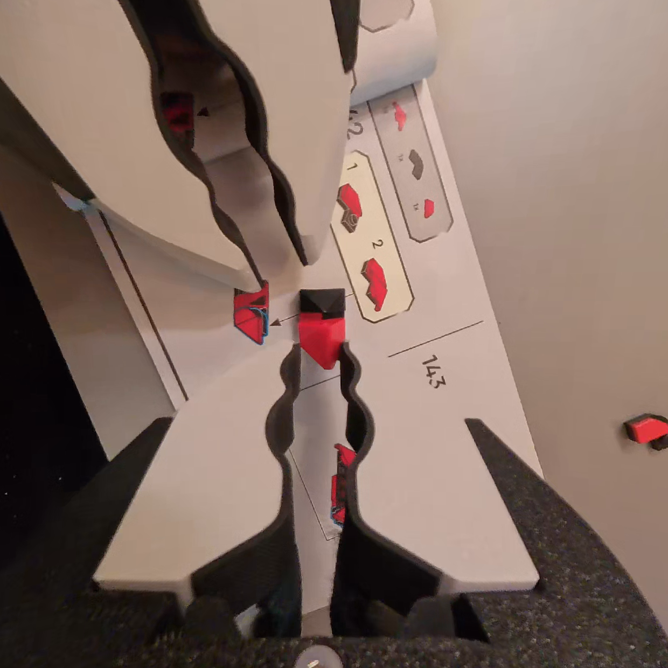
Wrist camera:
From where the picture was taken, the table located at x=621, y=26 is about 16 cm away.
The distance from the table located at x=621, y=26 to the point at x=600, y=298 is 9 cm.
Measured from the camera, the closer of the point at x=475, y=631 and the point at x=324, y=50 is the point at x=475, y=631.
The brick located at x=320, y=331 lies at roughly 14 cm from the camera.
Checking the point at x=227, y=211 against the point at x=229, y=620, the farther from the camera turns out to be the point at x=227, y=211.
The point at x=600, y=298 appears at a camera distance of 17 cm.
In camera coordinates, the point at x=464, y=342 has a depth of 17 cm.
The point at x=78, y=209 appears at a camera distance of 15 cm.
